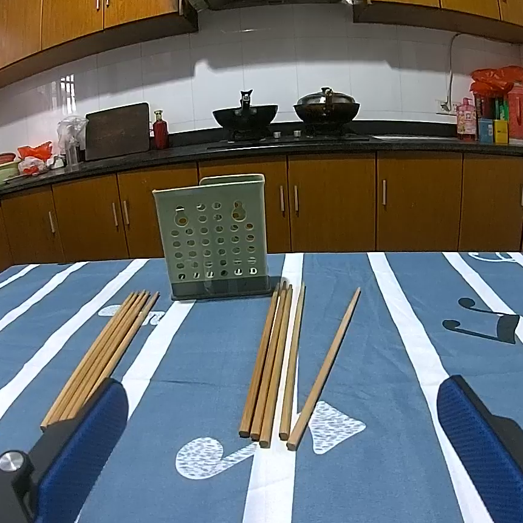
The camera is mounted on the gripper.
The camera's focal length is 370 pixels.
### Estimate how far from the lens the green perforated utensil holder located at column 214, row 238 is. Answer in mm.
438 mm

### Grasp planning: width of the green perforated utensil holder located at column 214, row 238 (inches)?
5.0 in

